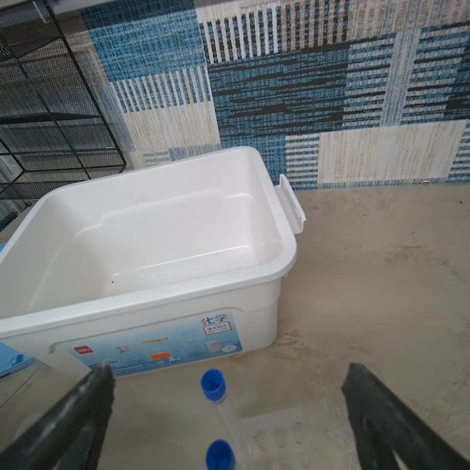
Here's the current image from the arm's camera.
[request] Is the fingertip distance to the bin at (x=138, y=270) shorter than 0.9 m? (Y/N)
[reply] Y
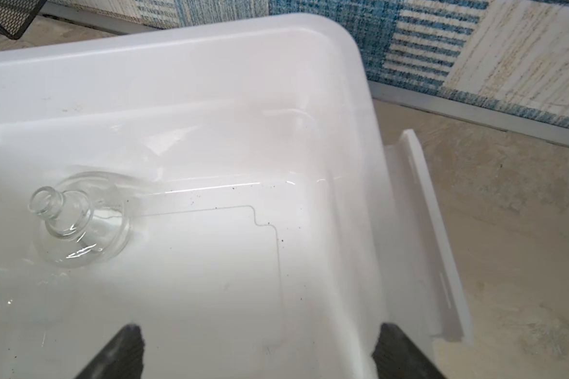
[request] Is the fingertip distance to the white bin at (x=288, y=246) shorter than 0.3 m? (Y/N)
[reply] Y
